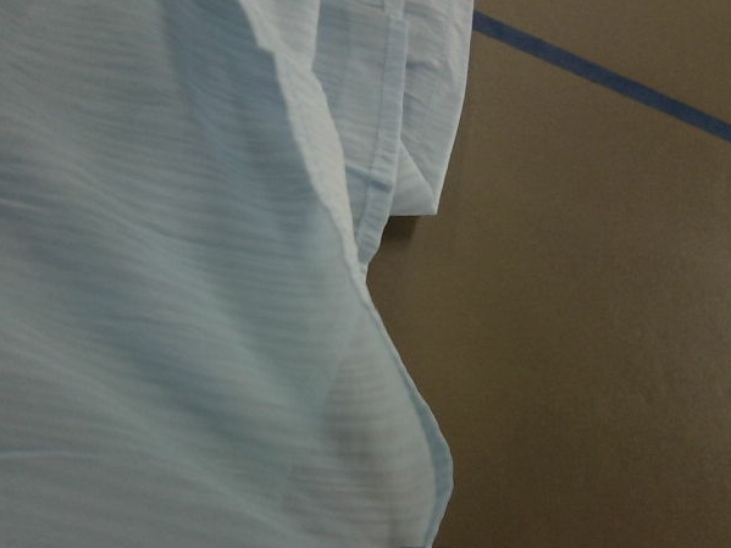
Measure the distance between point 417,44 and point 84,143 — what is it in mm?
134

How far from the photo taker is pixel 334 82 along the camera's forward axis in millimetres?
219

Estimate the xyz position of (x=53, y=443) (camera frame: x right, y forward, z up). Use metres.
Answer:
(-0.091, 0.166, -0.050)

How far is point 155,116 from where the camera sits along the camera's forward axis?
0.196 metres

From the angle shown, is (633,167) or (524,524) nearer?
(524,524)

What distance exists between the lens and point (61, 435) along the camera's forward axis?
167mm

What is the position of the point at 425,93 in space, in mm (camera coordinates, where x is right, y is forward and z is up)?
(24, 229, 73)

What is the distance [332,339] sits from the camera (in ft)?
0.642

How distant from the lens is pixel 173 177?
194mm

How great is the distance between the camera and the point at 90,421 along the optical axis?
169 millimetres

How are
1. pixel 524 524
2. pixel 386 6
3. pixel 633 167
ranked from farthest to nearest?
pixel 633 167 → pixel 386 6 → pixel 524 524

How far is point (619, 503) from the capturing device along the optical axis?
0.223m

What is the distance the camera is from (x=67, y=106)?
0.189 m

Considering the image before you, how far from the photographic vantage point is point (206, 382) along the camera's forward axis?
0.592 feet

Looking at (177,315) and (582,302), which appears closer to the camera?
(177,315)

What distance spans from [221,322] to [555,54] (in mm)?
196

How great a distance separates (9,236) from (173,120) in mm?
64

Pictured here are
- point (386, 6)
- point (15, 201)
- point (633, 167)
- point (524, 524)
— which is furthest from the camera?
point (633, 167)

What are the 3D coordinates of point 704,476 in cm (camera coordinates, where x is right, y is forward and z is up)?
(14.6, 23.8, -8.7)

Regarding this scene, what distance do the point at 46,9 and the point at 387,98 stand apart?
122mm

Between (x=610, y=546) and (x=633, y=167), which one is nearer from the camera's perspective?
(x=610, y=546)

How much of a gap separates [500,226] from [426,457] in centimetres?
10.0

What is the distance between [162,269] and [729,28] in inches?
12.58
